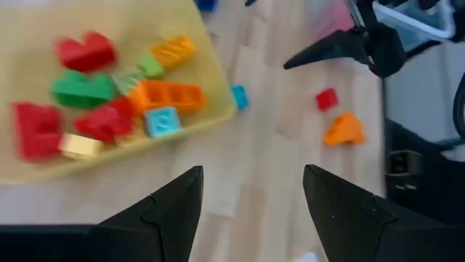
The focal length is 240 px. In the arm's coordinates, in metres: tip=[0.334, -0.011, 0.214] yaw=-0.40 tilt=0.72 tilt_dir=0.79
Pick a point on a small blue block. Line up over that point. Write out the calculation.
Small blue block: pixel (162, 118)
Spot straight below the gripper: (190, 196)
Error right in the picture ≈ -0.045 m
Error up in the picture ≈ 0.089 m
Picture right, in the arm's axes = (cos(yaw), sin(yaw)) = (cos(-0.40), sin(-0.40)) = (0.921, -0.389)
Picture up, in the arm's axes = (-sin(yaw), cos(yaw)) = (0.389, 0.921)
Move = error right × picture right + error up × picture up = -0.045 × (0.921, -0.389) + 0.089 × (0.389, 0.921) = (-0.007, 0.099) m
Goal = tip + move = (0.334, -0.011) + (-0.007, 0.099) = (0.327, 0.088) m
Distance to move = √((-0.007)² + 0.099²) = 0.099 m
Lined up already (within 0.02 m)? 0.099 ≥ 0.02, so no
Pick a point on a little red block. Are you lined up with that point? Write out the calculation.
Little red block: pixel (84, 57)
Spot straight below the gripper: (190, 196)
Error right in the picture ≈ -0.145 m
Error up in the picture ≈ 0.164 m
Picture right, in the arm's axes = (cos(yaw), sin(yaw)) = (cos(-0.40), sin(-0.40)) = (0.921, -0.389)
Picture up, in the arm's axes = (-sin(yaw), cos(yaw)) = (0.389, 0.921)
Move = error right × picture right + error up × picture up = -0.145 × (0.921, -0.389) + 0.164 × (0.389, 0.921) = (-0.070, 0.207) m
Goal = tip + move = (0.334, -0.011) + (-0.070, 0.207) = (0.264, 0.196) m
Distance to move = √((-0.070)² + 0.207²) = 0.219 m
Lined up (within 0.02 m)? 0.219 ≥ 0.02, so no
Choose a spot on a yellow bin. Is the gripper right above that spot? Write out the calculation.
Yellow bin: pixel (138, 22)
Spot straight below the gripper: (190, 196)
Error right in the picture ≈ -0.095 m
Error up in the picture ≈ 0.256 m
Picture right, in the arm's axes = (cos(yaw), sin(yaw)) = (cos(-0.40), sin(-0.40)) = (0.921, -0.389)
Picture up, in the arm's axes = (-sin(yaw), cos(yaw)) = (0.389, 0.921)
Move = error right × picture right + error up × picture up = -0.095 × (0.921, -0.389) + 0.256 × (0.389, 0.921) = (0.012, 0.273) m
Goal = tip + move = (0.334, -0.011) + (0.012, 0.273) = (0.346, 0.262) m
Distance to move = √(0.012² + 0.273²) = 0.273 m
Lined up (within 0.02 m)? 0.273 ≥ 0.02, so no
